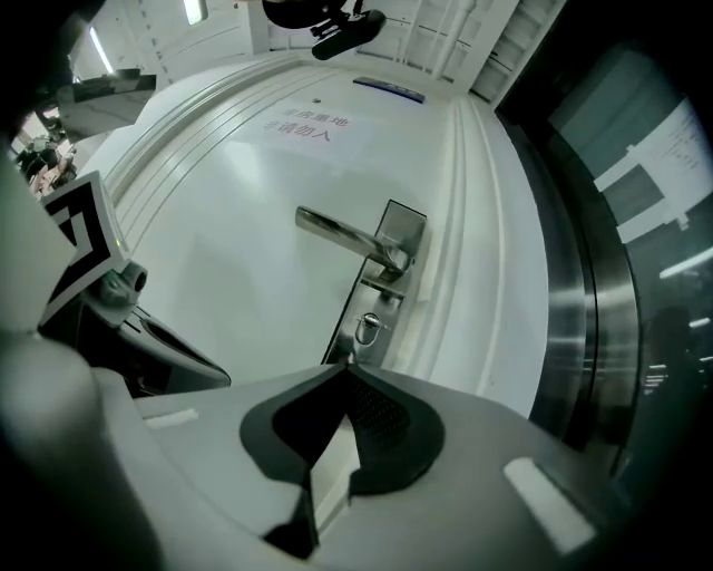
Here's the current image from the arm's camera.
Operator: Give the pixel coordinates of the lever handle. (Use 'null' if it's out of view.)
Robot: x=341, y=232
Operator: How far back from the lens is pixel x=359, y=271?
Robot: Around 8.9 inches
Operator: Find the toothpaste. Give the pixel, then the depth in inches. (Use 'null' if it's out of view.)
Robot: null
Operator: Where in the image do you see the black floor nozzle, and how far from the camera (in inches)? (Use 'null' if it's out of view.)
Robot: null
